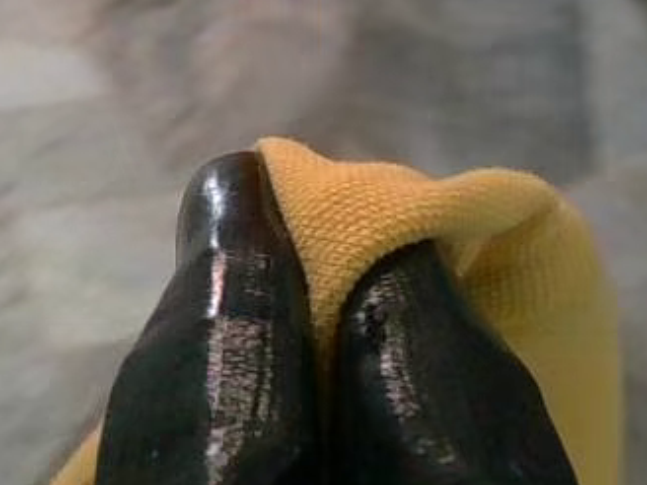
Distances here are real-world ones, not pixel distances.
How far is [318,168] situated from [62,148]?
0.800 m

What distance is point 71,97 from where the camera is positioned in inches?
33.36

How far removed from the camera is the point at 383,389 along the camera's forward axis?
0.063 m

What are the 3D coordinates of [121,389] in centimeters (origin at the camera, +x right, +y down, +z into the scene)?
(-1.6, 1.2, 6.5)

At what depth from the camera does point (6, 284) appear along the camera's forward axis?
2.542 feet

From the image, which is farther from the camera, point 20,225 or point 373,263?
point 20,225

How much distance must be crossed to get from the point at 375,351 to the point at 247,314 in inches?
0.41

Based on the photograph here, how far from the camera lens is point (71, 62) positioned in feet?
2.834

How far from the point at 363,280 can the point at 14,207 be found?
797mm

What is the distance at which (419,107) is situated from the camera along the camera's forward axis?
93.3 centimetres

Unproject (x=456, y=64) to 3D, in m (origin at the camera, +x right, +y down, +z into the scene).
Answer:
(0.160, -0.216, 0.973)

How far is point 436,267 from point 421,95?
2.930 ft

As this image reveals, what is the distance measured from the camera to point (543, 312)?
4.05 inches

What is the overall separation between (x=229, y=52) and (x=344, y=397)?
0.883 meters

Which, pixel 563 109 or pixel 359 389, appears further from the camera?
pixel 563 109

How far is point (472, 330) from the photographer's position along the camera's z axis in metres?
0.067

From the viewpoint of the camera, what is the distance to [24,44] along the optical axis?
2.825 feet

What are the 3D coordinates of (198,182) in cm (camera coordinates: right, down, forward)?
(-1.3, -0.6, 8.4)

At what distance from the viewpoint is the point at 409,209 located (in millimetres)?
74
